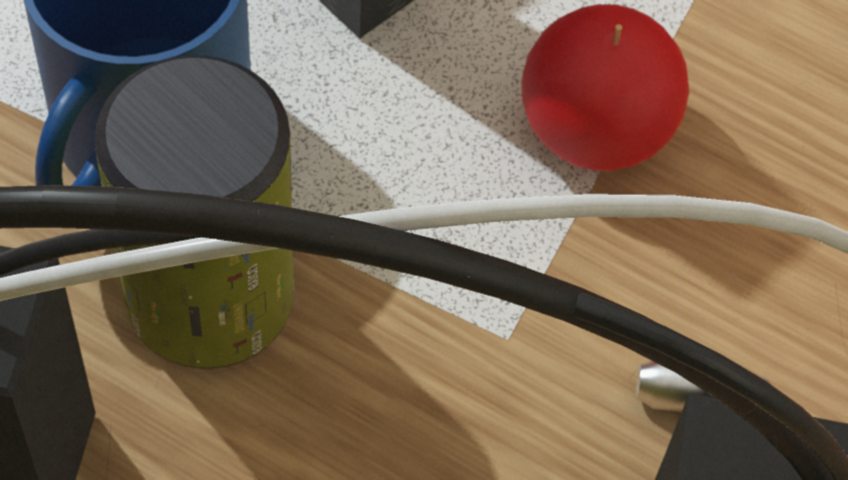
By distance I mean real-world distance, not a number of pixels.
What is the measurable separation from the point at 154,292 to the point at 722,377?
0.28 metres

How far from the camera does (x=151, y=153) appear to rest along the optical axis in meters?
0.64

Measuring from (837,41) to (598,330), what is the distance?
406 millimetres

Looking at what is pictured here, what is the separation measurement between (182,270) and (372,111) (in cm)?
16.1

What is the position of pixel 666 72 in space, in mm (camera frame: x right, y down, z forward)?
(95, -65, 748)

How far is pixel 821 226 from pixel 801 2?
389mm

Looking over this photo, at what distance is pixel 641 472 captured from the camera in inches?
28.54

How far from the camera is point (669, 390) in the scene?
2.371 feet

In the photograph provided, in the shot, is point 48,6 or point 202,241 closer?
point 202,241

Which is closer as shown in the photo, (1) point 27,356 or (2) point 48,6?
(1) point 27,356

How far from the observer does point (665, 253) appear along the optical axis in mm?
773

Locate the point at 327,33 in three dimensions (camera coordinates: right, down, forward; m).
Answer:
(-0.041, -0.088, 0.818)

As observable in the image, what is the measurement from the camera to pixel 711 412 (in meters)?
0.63

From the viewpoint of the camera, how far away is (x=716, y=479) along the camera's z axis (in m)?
0.62

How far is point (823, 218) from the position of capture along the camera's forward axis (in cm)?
78.4

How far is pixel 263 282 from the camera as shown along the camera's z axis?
69.3 centimetres

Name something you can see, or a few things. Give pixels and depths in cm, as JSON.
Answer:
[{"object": "can", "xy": [212, 153], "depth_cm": 64.2}]

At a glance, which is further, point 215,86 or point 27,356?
point 215,86
